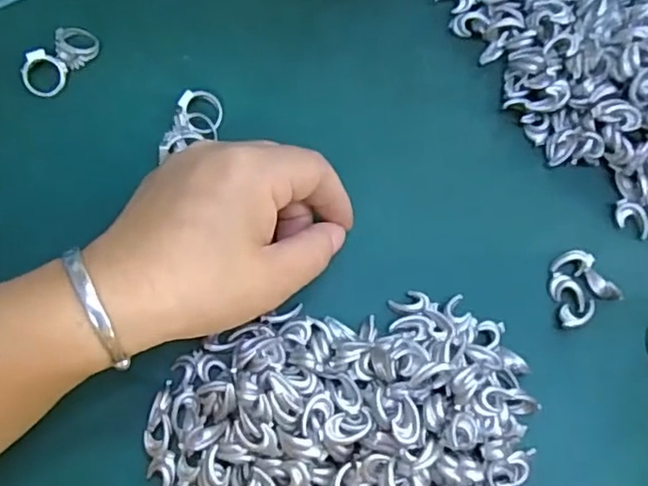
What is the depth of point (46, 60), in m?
0.300
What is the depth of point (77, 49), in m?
0.303
